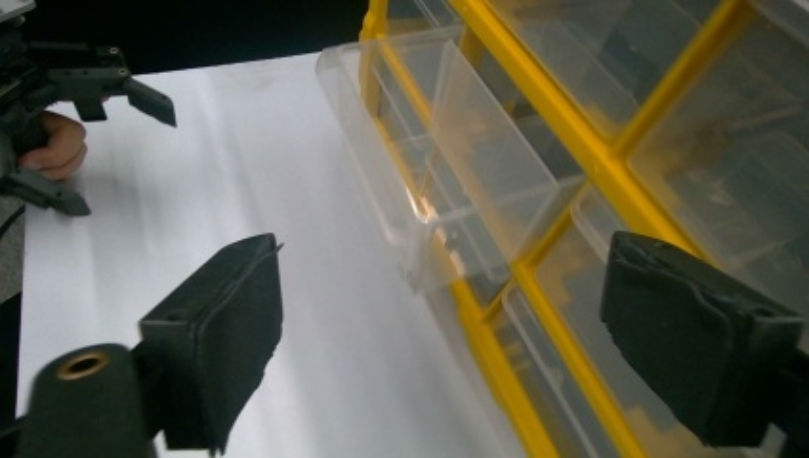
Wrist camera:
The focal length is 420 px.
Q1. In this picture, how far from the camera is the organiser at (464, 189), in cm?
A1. 28.5 cm

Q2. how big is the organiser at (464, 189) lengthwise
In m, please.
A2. 0.156 m

